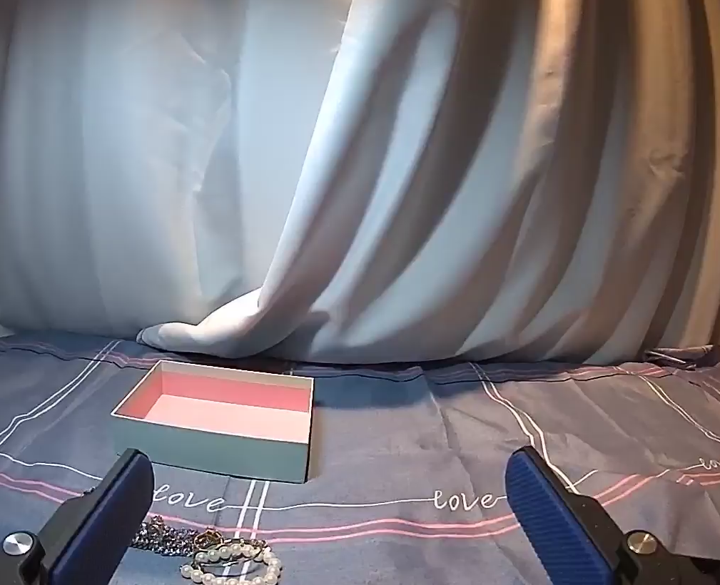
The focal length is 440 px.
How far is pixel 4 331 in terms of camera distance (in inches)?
25.81

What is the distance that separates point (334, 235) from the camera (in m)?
0.529

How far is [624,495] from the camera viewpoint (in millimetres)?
336

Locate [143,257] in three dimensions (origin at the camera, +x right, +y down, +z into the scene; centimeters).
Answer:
(-33.2, -5.8, 61.9)

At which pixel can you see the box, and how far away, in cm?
(223, 414), 50.2 cm

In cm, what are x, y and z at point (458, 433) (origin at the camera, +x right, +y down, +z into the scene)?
(11.9, 16.5, 49.5)

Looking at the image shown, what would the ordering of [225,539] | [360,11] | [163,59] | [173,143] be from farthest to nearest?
[173,143], [163,59], [360,11], [225,539]

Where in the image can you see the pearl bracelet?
[232,563]

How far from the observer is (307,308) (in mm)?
581

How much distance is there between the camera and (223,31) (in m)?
0.524

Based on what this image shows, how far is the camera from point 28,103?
455 millimetres

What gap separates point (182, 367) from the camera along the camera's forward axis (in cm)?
51.8

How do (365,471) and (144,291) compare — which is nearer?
(365,471)

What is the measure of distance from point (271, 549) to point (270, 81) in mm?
520

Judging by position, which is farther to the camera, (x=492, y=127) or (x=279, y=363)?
(x=279, y=363)

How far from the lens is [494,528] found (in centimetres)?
33.3

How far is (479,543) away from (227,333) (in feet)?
1.311

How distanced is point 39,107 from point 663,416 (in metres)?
1.020

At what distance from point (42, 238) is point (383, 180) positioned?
53.5 cm
